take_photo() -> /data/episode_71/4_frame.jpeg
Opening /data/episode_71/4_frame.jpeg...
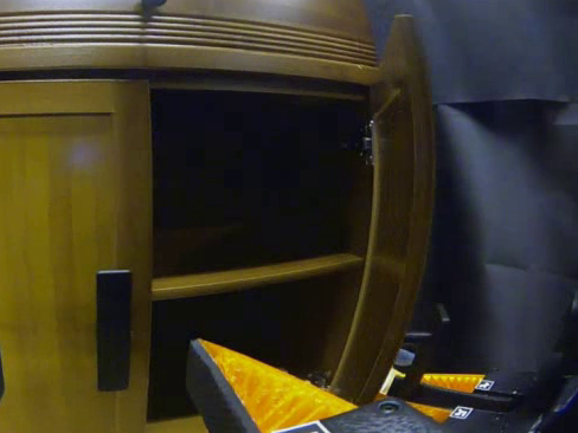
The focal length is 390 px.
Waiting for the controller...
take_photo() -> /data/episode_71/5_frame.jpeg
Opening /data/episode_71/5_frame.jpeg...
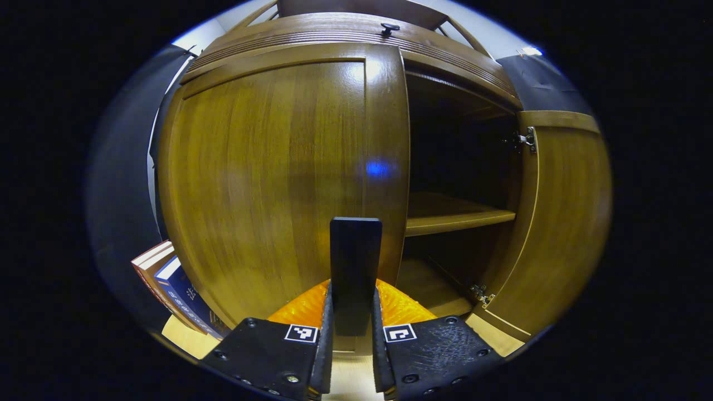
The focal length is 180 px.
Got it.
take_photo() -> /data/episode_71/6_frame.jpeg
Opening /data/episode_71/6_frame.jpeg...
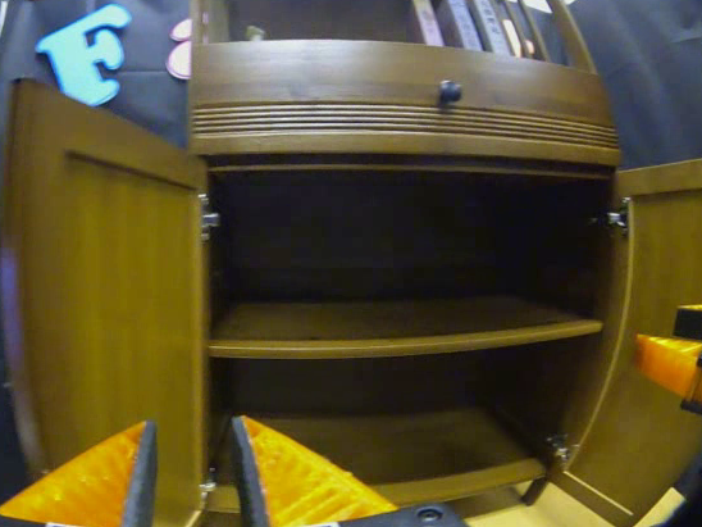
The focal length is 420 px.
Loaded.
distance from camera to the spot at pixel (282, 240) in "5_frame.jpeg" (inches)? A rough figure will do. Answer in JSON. {"value_in": 6}
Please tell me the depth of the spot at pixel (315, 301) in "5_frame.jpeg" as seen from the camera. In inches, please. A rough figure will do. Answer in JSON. {"value_in": 4}
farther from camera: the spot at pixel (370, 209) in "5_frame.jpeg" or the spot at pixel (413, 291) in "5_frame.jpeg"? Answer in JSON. {"value": "spot at pixel (413, 291) in \"5_frame.jpeg\""}
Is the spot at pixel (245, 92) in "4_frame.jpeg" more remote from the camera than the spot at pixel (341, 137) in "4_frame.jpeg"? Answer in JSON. {"value": false}
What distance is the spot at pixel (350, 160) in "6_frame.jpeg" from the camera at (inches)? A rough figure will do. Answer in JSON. {"value_in": 16}
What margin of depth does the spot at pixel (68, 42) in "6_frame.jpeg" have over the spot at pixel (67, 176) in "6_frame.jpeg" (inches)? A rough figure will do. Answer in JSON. {"value_in": 22}
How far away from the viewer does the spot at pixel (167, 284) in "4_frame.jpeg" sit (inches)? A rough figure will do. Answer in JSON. {"value_in": 14}
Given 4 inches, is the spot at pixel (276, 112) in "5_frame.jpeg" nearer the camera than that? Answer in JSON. {"value": false}
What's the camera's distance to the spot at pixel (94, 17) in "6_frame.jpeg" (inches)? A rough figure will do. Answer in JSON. {"value_in": 29}
